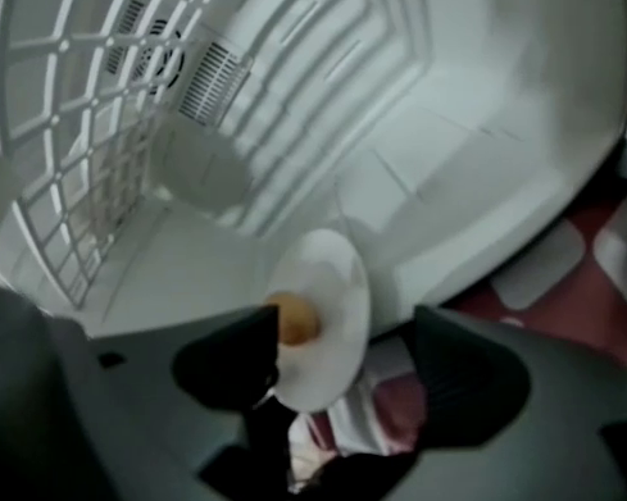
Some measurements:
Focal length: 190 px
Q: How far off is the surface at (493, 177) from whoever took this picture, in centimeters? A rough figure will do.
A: Approximately 8 centimeters.
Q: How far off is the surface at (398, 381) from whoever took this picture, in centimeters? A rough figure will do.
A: Approximately 14 centimeters.
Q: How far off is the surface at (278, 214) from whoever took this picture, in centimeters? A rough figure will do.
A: Approximately 29 centimeters.
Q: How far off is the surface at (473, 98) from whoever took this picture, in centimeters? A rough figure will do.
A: Approximately 9 centimeters.
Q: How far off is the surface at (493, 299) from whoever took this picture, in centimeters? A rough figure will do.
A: Approximately 10 centimeters.
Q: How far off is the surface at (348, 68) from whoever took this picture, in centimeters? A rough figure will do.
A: Approximately 14 centimeters.
